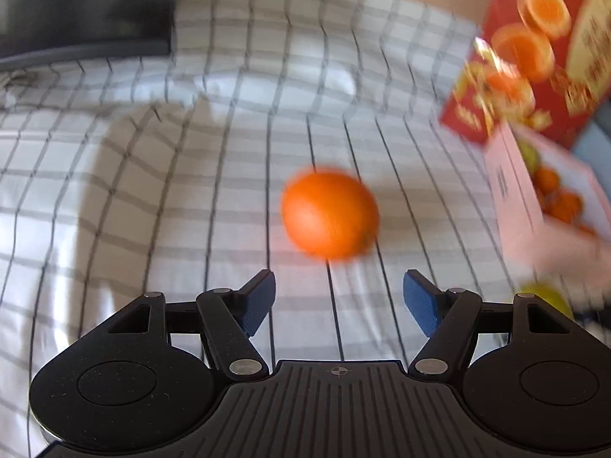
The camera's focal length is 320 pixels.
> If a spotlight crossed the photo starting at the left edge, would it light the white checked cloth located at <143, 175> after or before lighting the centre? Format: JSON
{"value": "before"}
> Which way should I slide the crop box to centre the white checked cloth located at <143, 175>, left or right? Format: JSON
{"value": "left"}
